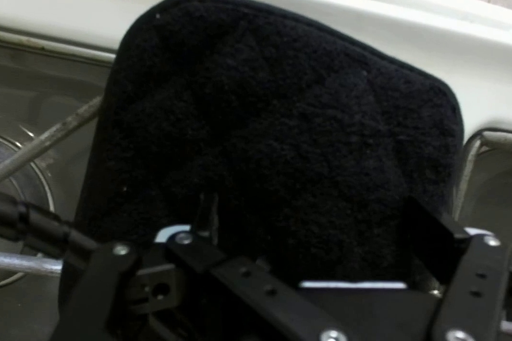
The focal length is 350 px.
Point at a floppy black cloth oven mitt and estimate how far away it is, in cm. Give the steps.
Position in the image: (262, 112)
Endpoints: (103, 104), (448, 184)
Span in the image = √((448 - 103)² + (184 - 104)²) = 354 px
Real span ≈ 14.9 cm
Distance = focal length × real span / span in the image = 350 × 14.9 / 354 = 14.7 cm
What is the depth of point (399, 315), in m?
0.082
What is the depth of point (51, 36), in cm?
18.2
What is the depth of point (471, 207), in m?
0.229
